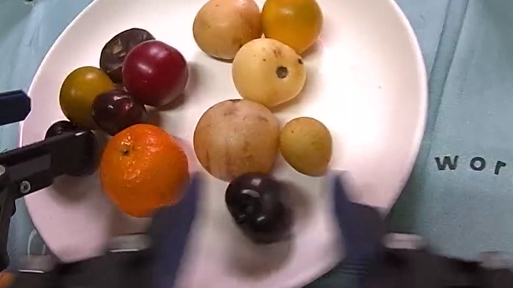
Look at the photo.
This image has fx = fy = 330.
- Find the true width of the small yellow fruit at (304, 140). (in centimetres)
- Probably around 2.4 centimetres.
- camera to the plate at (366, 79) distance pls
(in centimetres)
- Somewhere near 17.9 centimetres.
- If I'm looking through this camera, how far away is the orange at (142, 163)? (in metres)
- Roughly 0.138 metres from the viewpoint.
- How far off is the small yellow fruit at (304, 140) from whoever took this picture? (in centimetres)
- Roughly 14.8 centimetres from the viewpoint.
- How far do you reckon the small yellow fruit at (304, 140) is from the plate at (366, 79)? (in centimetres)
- That's roughly 5.8 centimetres.
